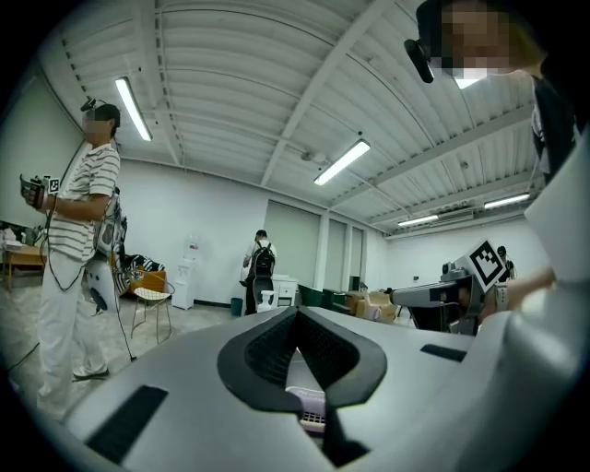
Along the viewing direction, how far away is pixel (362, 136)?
163 cm.
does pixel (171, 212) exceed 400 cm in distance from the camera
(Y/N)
N
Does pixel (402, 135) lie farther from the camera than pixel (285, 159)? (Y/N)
N
